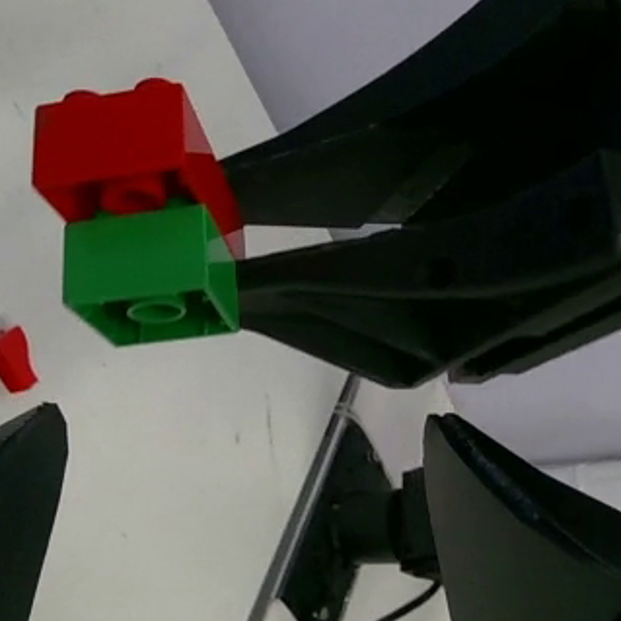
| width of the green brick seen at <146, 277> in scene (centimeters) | 3.7 |
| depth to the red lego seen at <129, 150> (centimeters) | 14.9 |
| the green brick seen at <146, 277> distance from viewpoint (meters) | 0.157 |
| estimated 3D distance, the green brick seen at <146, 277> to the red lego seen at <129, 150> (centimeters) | 2.5 |
